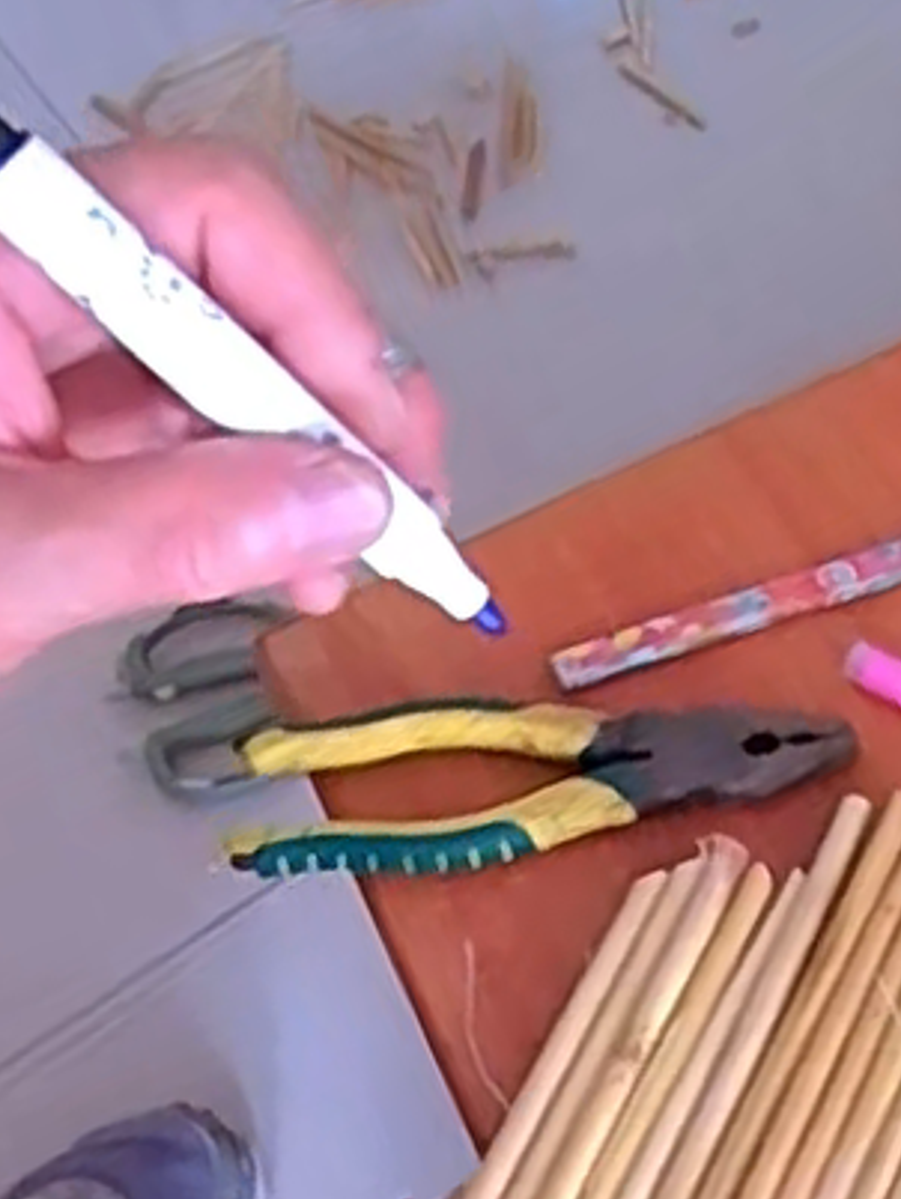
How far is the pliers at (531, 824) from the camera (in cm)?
51.8
